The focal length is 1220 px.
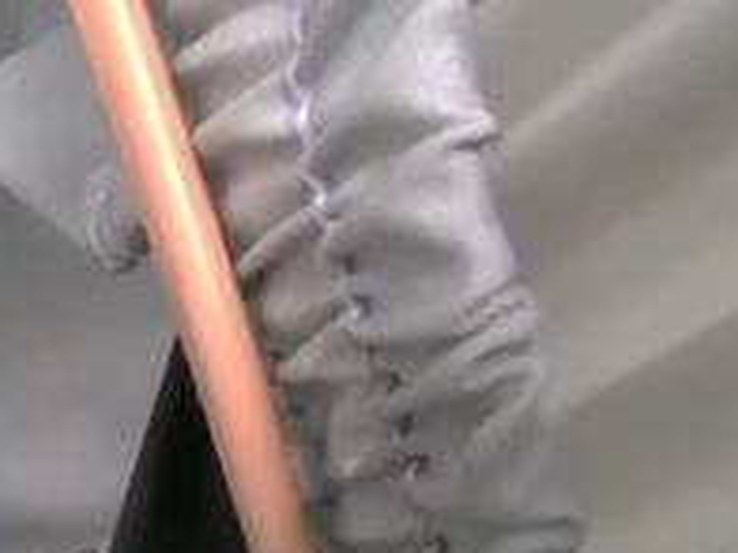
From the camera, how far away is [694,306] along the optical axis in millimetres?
1142

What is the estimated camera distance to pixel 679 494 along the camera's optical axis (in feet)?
3.819

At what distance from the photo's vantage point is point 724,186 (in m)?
1.126

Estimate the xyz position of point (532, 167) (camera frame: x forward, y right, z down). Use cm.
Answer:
(124.0, 15.6, -10.6)

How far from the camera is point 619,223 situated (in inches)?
47.45

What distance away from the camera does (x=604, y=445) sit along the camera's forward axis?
3.993 feet

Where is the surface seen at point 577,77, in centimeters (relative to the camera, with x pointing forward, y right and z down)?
(122.0, 19.5, -19.1)

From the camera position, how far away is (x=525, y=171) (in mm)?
1238

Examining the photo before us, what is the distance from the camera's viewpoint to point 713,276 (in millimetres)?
1131

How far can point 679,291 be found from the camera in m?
1.154

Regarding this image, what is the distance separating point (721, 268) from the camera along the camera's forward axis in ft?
3.691
